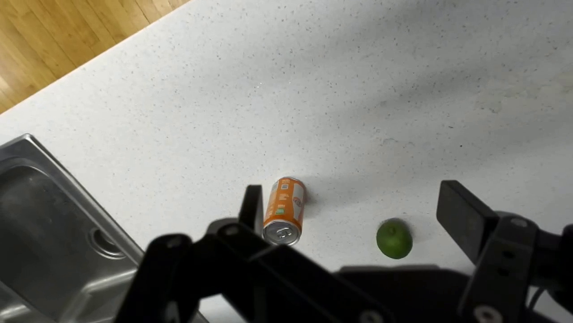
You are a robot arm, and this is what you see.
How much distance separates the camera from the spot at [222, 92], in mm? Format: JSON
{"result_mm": 474}
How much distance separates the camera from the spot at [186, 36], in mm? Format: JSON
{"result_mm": 439}
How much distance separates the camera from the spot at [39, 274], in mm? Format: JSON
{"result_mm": 833}
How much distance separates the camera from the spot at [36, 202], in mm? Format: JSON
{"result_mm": 784}
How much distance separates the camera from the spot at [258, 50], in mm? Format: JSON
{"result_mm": 440}
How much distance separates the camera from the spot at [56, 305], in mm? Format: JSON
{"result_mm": 849}
